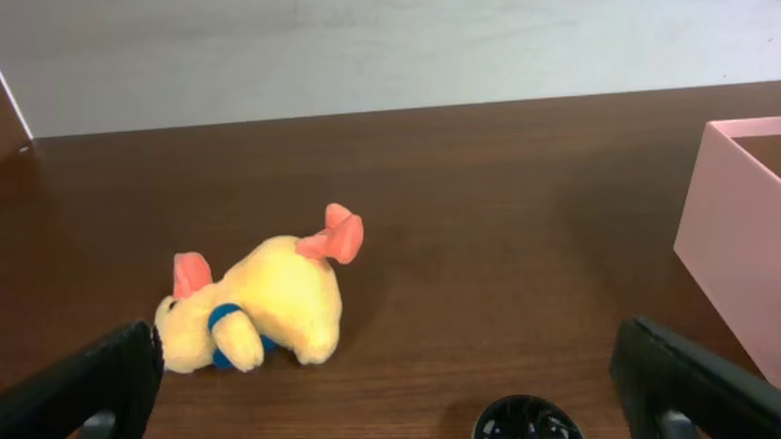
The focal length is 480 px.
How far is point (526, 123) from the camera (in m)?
0.55
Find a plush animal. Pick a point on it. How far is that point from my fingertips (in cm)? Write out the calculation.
Where the fingertips would meet: pixel (385, 344), depth ~ 9.5 cm
Plush animal: pixel (272, 306), depth ~ 28.7 cm
Ahead = object depth - fingertip depth = 28.7 - 9.5 = 19.2 cm
Right of the fingertips ~ -7.0 cm
Down from the fingertips ~ 4.6 cm
Distance = sqrt(ahead**2 + right**2 + down**2) = sqrt(19.2**2 + (-7.0)**2 + 4.6**2) = 20.9 cm
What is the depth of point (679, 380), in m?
0.07
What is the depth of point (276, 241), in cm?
31.5
